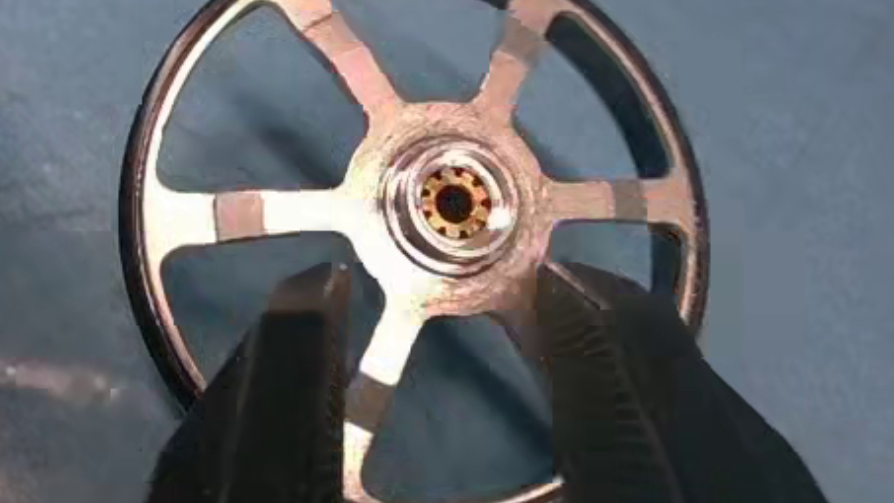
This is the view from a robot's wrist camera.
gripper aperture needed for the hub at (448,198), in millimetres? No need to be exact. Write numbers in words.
eighteen millimetres
